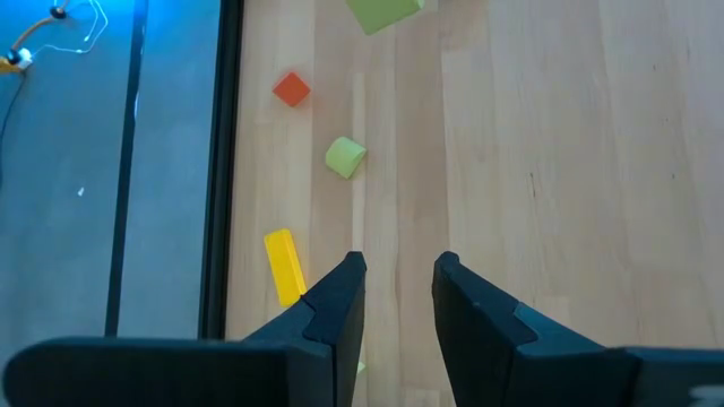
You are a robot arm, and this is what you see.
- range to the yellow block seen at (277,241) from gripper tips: 29 centimeters
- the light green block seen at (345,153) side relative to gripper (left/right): left
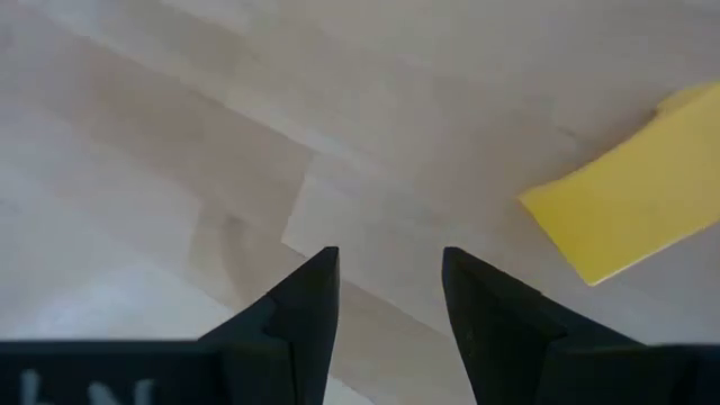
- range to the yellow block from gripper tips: 7 centimeters
